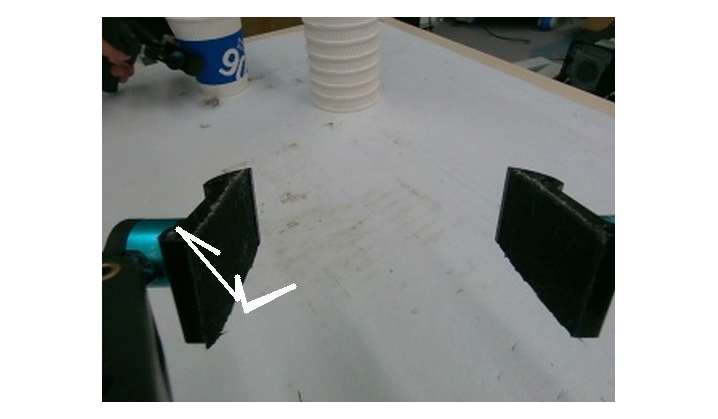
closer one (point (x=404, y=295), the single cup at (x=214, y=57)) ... point (x=404, y=295)
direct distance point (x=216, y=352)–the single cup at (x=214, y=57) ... 12.8 inches
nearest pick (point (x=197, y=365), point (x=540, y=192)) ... point (x=540, y=192)
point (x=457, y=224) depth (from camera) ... 10.2 inches
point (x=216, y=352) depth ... 7.6 inches
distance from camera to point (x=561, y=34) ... 92.5 inches
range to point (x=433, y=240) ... 9.8 inches
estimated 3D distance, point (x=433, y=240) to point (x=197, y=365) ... 6.5 inches
